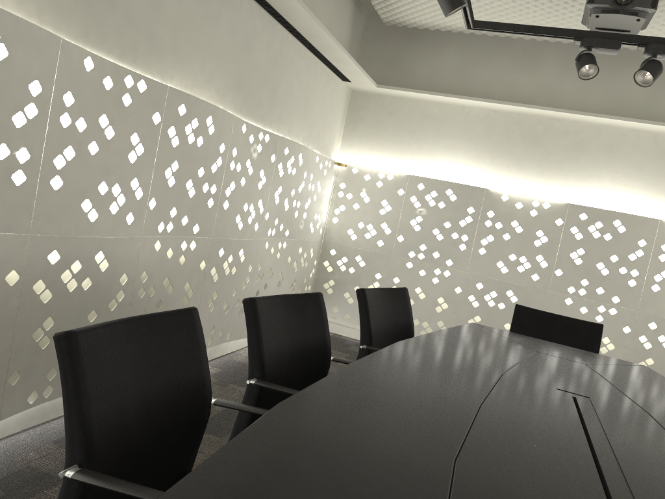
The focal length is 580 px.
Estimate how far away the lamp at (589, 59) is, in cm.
272.3
